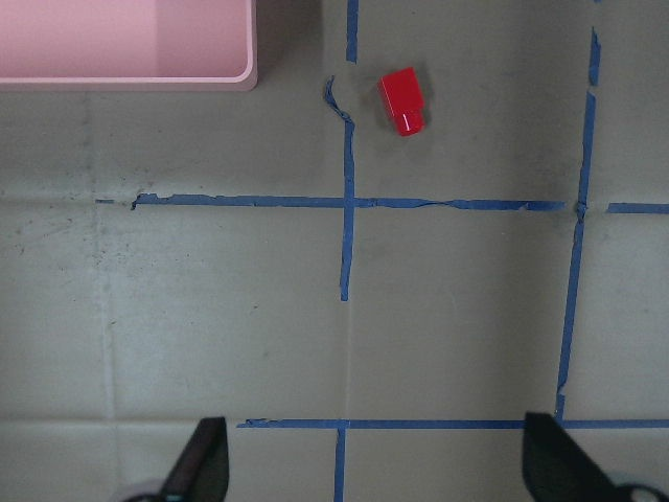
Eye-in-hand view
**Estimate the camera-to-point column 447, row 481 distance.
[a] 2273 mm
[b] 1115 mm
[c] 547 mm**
c

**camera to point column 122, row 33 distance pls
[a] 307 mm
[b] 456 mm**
b

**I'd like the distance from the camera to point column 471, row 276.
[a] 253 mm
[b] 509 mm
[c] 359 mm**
b

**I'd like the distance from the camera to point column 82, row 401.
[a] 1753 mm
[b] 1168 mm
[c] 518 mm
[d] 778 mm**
c

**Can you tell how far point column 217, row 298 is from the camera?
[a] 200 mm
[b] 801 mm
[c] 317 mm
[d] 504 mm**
d

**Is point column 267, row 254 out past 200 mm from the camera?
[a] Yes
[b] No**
a

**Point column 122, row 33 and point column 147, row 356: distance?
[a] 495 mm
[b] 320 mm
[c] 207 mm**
b

